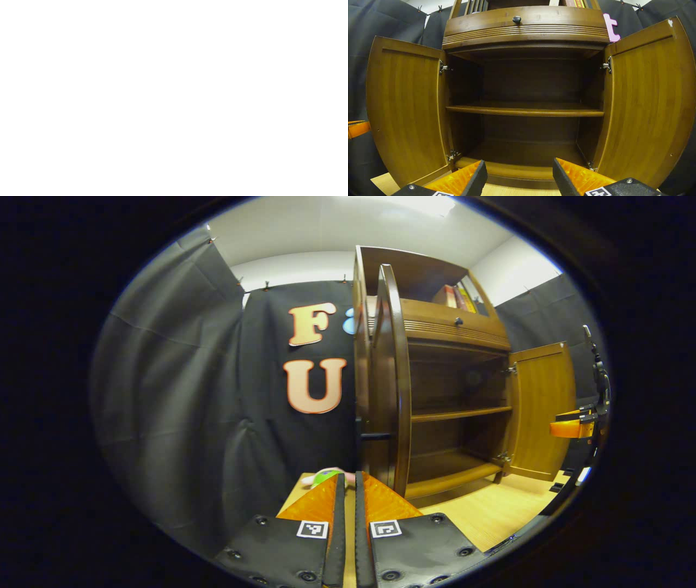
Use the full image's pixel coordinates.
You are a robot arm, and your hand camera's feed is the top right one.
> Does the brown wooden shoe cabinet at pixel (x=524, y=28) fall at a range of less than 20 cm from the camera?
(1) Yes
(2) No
2
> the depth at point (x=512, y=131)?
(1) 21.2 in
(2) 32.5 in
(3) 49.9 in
2
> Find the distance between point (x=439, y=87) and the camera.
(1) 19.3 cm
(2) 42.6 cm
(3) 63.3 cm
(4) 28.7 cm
2
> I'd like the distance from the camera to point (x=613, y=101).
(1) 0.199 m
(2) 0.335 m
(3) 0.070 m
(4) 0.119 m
2
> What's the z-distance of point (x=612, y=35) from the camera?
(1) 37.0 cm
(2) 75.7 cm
2
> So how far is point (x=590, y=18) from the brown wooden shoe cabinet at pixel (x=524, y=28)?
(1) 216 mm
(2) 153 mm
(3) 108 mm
1
